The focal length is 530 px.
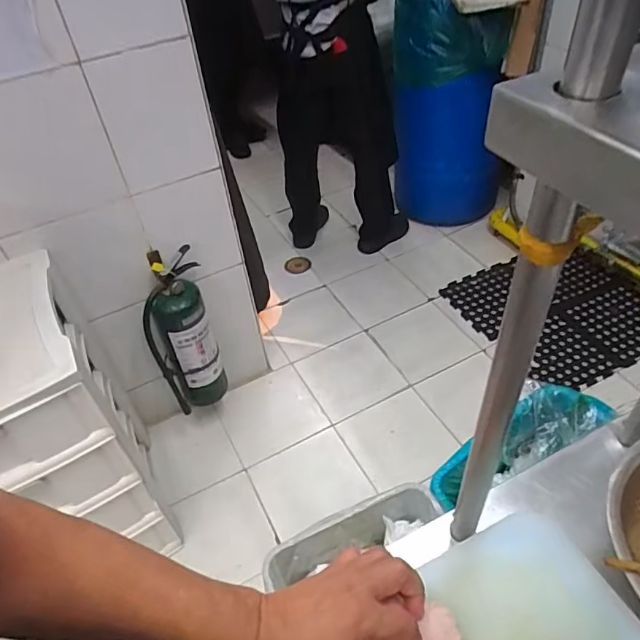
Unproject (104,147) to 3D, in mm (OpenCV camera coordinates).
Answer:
(-473, -378, 1169)

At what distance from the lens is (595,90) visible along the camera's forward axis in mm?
235

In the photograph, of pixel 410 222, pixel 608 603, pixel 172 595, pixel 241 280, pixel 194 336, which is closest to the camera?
pixel 172 595

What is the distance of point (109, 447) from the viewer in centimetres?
106.7

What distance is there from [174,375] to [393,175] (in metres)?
1.259

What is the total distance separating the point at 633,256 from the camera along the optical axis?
6.331ft

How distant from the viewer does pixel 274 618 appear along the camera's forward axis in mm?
423

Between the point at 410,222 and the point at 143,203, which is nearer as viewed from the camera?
the point at 143,203

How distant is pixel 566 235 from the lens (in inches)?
11.29

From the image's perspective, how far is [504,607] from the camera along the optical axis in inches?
19.36

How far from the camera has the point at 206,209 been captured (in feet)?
4.179

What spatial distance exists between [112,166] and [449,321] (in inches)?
48.53

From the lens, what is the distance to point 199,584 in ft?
1.393

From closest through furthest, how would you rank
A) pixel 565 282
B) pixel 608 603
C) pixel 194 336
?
pixel 608 603
pixel 194 336
pixel 565 282

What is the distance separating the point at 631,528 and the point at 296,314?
5.111ft

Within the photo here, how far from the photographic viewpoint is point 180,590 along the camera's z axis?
0.410 metres

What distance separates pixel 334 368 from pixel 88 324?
0.794 m

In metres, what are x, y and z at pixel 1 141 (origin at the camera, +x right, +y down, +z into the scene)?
(-0.632, -0.355, 1.058)

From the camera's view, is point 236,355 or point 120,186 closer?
point 120,186

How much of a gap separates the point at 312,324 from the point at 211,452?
0.623m

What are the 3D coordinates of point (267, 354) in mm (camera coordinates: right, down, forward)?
(-177, 116, 1788)

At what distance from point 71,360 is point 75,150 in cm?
50.2

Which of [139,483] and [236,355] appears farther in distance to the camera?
[236,355]
